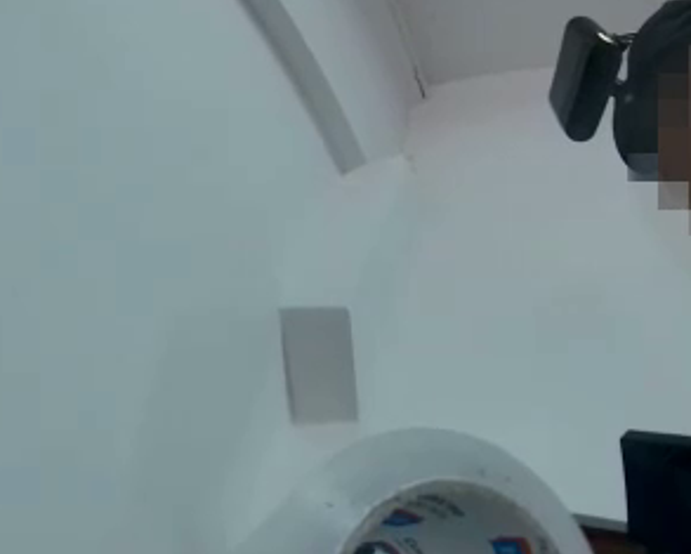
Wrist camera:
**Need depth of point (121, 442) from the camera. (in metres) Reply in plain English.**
0.351 m from the camera.

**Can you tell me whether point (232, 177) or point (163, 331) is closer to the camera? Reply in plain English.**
It's point (163, 331).

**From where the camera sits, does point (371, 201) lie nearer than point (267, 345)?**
no

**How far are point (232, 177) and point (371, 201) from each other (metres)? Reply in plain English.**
Estimated: 0.368 m.

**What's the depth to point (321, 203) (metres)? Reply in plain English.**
The depth is 0.891 m.

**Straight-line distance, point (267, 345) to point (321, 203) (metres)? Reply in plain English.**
Somewhere around 0.394 m.

